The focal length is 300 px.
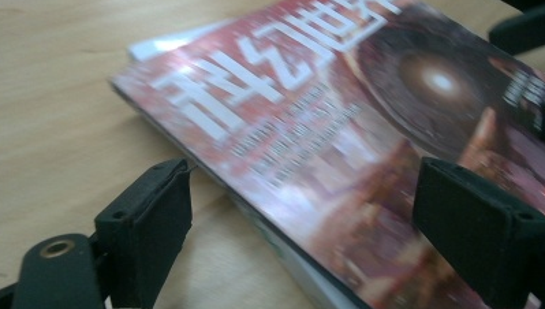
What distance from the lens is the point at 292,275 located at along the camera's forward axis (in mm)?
107

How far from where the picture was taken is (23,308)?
0.147 feet

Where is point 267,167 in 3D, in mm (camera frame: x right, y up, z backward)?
(-2, -4, -92)

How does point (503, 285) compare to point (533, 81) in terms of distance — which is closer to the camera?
point (503, 285)

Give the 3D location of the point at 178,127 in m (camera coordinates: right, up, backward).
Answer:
(-0.031, 0.009, -0.097)

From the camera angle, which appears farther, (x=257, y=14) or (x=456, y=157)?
(x=257, y=14)

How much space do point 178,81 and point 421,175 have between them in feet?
0.285

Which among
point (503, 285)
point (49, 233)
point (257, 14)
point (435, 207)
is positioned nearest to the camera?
point (503, 285)

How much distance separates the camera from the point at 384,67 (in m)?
0.145

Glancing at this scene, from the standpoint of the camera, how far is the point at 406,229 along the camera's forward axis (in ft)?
0.294

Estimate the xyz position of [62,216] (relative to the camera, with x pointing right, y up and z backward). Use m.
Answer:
(-0.076, -0.023, -0.106)

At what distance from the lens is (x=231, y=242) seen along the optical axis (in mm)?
112

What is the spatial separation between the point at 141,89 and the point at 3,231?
68 mm

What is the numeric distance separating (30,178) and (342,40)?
0.153m

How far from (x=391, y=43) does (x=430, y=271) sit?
126 millimetres

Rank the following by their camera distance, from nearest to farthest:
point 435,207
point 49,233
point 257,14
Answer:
point 435,207
point 49,233
point 257,14

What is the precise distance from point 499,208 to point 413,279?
0.103 ft

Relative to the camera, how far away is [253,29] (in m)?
0.143

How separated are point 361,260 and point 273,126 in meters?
0.050

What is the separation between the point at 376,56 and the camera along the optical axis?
5.93 inches

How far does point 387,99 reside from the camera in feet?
0.420

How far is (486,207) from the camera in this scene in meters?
0.065

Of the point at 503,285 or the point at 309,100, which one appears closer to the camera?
the point at 503,285
